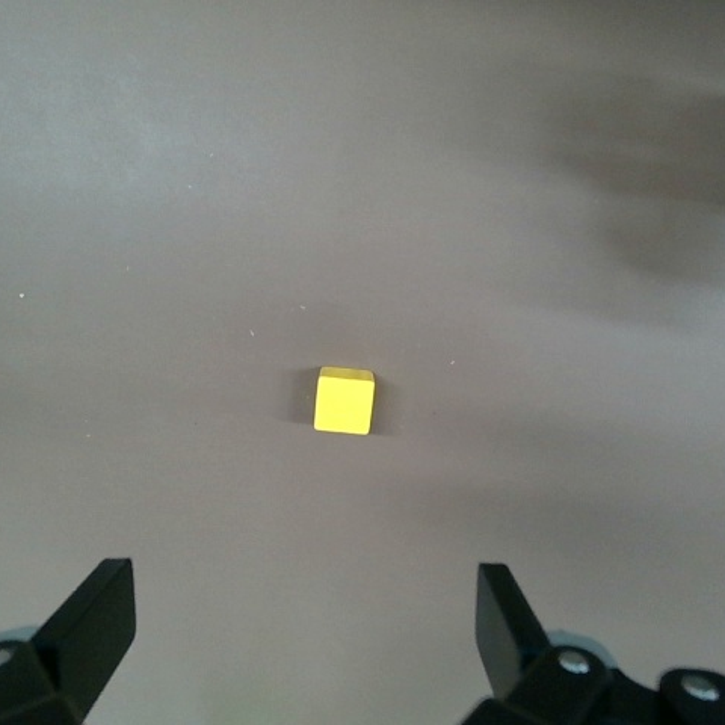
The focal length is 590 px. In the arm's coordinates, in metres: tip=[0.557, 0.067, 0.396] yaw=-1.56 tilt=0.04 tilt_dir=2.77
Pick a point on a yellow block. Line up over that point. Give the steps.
Yellow block: pixel (343, 391)
Going straight down, the gripper lands at: (341, 361)
Gap right in the picture ≈ 0.004 m
Gap up in the picture ≈ -0.020 m
Picture right, in the arm's axes = (cos(yaw), sin(yaw)) = (cos(-1.56), sin(-1.56)) = (0.011, -1.000)
Picture up, in the arm's axes = (-sin(yaw), cos(yaw)) = (1.000, 0.011)
Move = gap right * picture right + gap up * picture up = 0.004 * (0.011, -1.000) + (-0.020) * (1.000, 0.011) = (-0.020, -0.004) m
Target = tip + move = (0.557, 0.067) + (-0.020, -0.004) = (0.537, 0.063) m
Length of the move = sqrt((-0.020)^2 + (-0.004)^2) = 0.02040 m
Lined up already (within 0.02 m)? 0.02040 >= 0.02, so no
